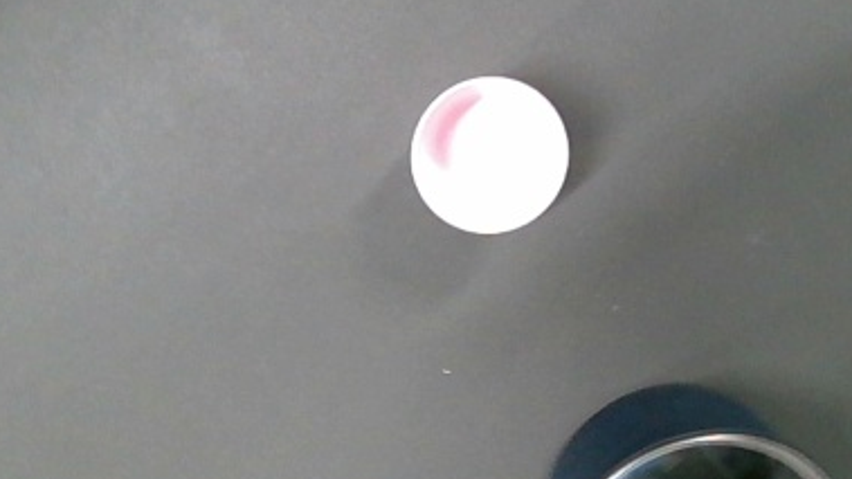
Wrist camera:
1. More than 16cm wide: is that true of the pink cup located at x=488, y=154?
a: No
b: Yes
a
